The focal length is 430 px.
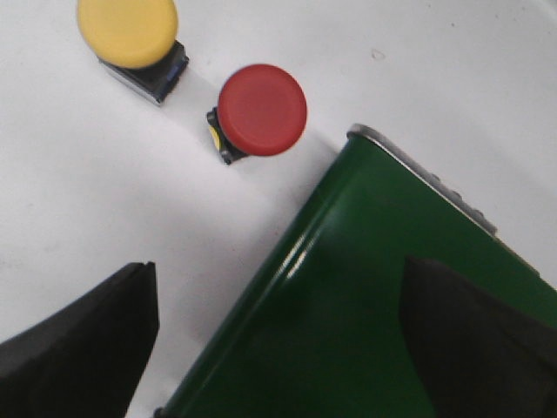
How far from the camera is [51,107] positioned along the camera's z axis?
0.233 m

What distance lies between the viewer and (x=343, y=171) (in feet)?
0.638

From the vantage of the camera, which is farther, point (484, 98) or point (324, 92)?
point (484, 98)

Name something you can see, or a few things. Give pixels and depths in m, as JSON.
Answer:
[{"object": "green conveyor belt", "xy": [348, 305], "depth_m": 0.190}, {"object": "yellow button", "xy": [127, 30], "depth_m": 0.170}, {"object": "white desk", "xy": [105, 200], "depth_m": 0.238}, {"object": "red button", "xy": [262, 110], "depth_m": 0.180}]

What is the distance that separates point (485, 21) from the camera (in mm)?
284

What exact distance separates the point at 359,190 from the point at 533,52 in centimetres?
19.2

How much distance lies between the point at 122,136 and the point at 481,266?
198mm

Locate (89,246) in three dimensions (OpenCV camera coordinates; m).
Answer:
(-0.104, 0.031, 0.236)

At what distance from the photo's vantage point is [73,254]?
0.769ft

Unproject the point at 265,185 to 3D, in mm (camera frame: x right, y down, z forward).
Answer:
(-8, -2, 255)

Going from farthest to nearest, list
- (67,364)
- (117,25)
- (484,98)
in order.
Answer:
(484,98) > (117,25) > (67,364)

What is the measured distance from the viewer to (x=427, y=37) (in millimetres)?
277

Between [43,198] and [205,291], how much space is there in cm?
10.1

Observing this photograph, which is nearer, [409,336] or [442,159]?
[409,336]

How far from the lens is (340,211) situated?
190 millimetres

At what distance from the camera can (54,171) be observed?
9.17 inches

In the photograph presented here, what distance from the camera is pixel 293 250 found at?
7.43 inches

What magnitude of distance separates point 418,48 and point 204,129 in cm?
14.6
